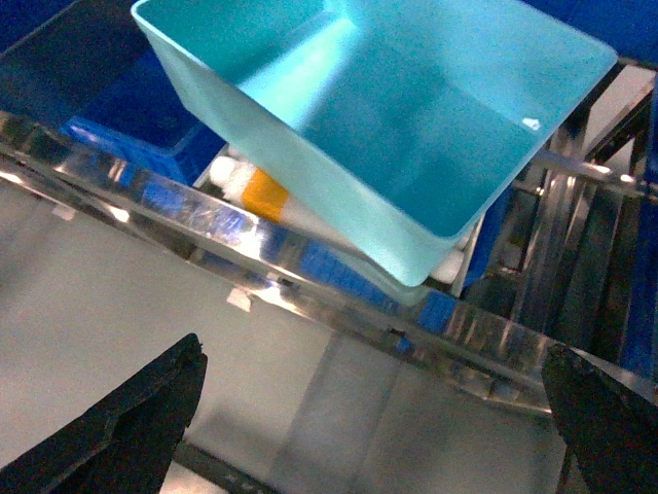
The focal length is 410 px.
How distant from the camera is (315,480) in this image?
0.898 m

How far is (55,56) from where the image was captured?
16.87 inches

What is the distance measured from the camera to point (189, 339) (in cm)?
10.0

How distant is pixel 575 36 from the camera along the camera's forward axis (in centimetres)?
33.4

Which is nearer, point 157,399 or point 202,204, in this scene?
point 157,399

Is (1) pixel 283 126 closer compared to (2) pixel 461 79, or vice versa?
(1) pixel 283 126

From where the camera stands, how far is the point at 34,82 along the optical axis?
0.418 metres

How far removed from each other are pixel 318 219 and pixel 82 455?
0.313m

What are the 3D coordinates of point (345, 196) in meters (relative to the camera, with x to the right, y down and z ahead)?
(0.007, -0.042, 0.291)

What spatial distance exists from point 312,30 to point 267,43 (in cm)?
6.5

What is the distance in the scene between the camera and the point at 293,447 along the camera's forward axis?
921mm

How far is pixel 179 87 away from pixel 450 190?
0.267 meters

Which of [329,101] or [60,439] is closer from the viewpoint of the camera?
[60,439]

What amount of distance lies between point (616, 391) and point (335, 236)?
0.294 meters

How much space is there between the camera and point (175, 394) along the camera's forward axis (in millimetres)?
83

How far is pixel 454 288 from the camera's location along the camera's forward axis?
14.04 inches

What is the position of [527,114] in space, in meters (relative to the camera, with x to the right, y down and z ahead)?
(0.190, -0.140, 0.407)

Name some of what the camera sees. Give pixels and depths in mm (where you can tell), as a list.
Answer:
- bin [391,113]: 430 mm
- shelf bar [308,257]
